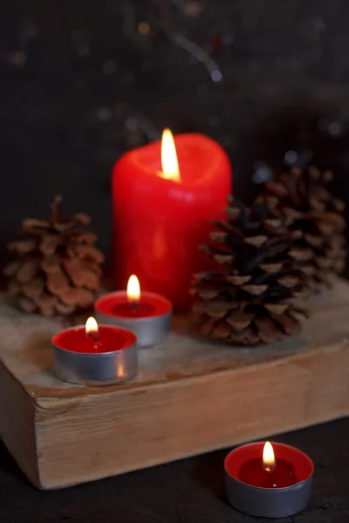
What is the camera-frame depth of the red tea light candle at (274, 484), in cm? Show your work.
Opposite edges: (224, 479), (312, 479)
Real size across the view: about 4.3 cm
Apparent size = 312 - 224 = 88 px
Focal length: about 1360 px
Depth = focal length * real size / apparent size = 1360 * 4.3 / 88 = 66.5 cm
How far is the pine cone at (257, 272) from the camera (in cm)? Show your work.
Opposite edges: (256, 200), (256, 345)
Real size across the view: about 7.6 cm
Apparent size = 345 - 200 = 145 px
Depth = focal length * real size / apparent size = 1360 * 7.6 / 145 = 71.3 cm
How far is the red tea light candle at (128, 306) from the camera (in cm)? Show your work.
Opposite edges: (100, 296), (161, 341)
Real size across the view: about 4.0 cm
Apparent size = sqrt((161 - 100)^2 + (341 - 296)^2) = 76 px
Depth = focal length * real size / apparent size = 1360 * 4.0 / 76 = 71.6 cm
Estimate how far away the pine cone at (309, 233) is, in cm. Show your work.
Opposite edges: (280, 173), (342, 272)
Real size across the view: about 7.0 cm
Apparent size = sqrt((342 - 280)^2 + (272 - 173)^2) = 117 px
Depth = focal length * real size / apparent size = 1360 * 7.0 / 117 = 81.4 cm
